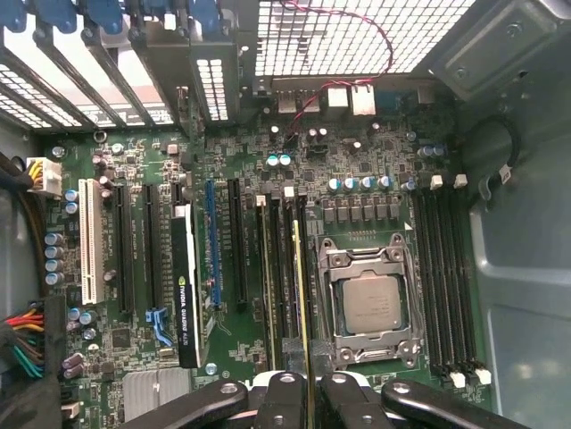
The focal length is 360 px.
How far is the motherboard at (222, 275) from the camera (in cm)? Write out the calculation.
True size ≈ 31.1 cm
Edges: (56, 293), (470, 249)
Size in the image = √((470 − 56)² + (293 − 249)²) = 416 px
Distance from the camera = focal length × true size / size in the image = 360 × 31.1 / 416 = 26.9 cm
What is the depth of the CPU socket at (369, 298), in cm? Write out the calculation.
True size ≈ 8.4 cm
Edges: (367, 248), (373, 360)
Size in the image = √((373 − 367)² + (360 − 248)²) = 112 px
Distance from the camera = focal length × true size / size in the image = 360 × 8.4 / 112 = 27.0 cm
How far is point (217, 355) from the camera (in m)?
0.256
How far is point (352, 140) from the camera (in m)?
0.280
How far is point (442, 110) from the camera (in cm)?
29.2
